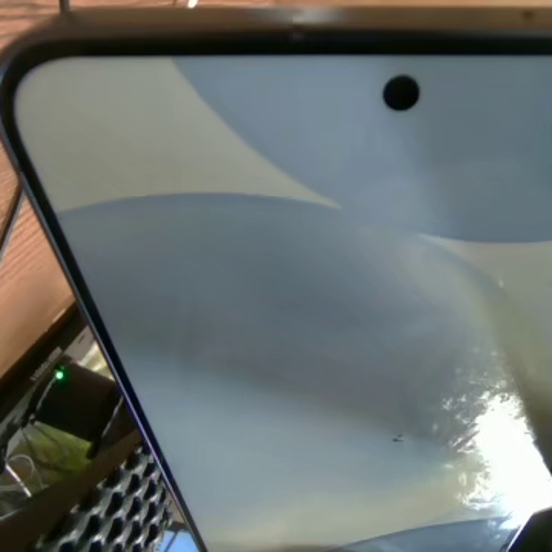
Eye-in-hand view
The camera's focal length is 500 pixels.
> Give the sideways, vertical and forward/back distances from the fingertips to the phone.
About 5 mm right, 53 mm up and 11 mm back.
